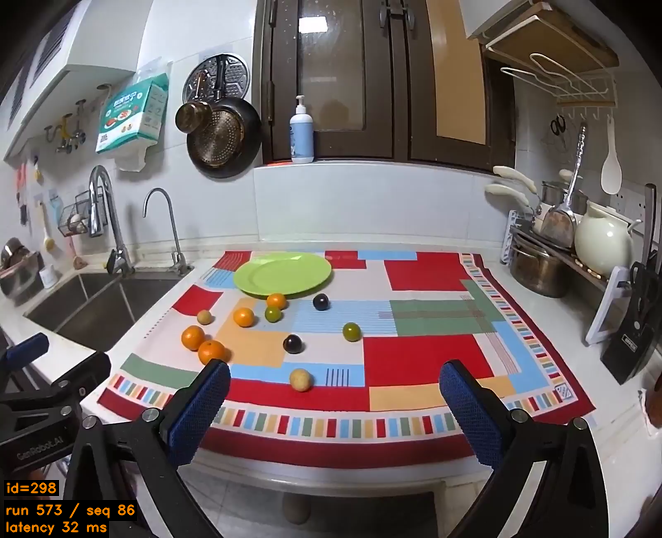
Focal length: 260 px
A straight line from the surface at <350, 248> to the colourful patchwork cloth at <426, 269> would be 203 mm long.
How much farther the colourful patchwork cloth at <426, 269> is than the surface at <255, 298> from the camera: 108 mm.
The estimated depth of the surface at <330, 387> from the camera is 294 mm.
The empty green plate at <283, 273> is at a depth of 574 mm.
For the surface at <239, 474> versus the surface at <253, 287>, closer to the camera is the surface at <239, 474>.
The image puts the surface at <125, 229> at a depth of 672 mm.
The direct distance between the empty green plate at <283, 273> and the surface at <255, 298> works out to 111 mm.
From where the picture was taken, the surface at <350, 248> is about 658 mm away.
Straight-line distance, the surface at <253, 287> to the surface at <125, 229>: 647 mm.
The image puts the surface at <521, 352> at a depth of 318 mm.
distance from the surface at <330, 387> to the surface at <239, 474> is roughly 152 mm
